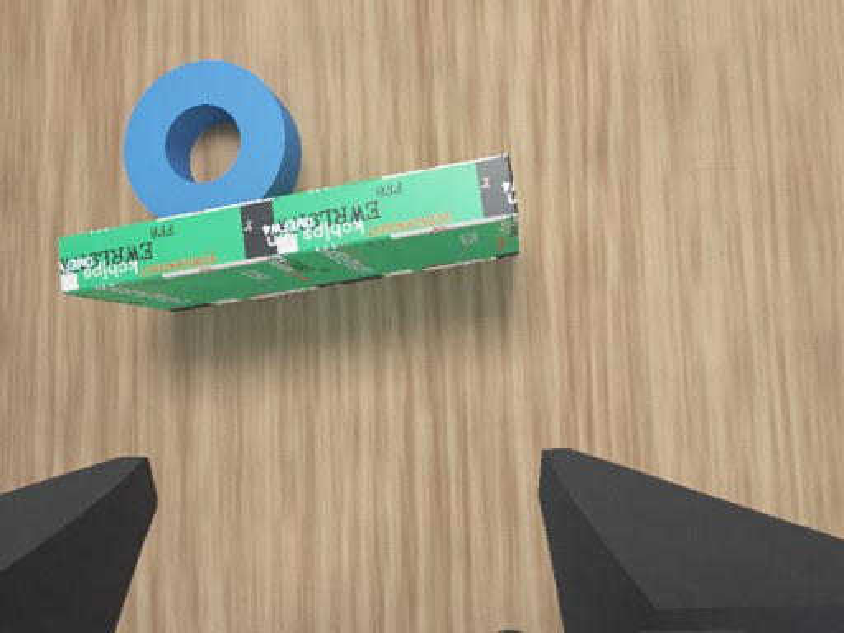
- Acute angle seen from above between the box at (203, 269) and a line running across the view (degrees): 8°
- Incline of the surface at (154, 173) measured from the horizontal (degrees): 0°
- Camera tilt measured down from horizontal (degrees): 80°
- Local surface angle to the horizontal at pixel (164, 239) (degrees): 0°
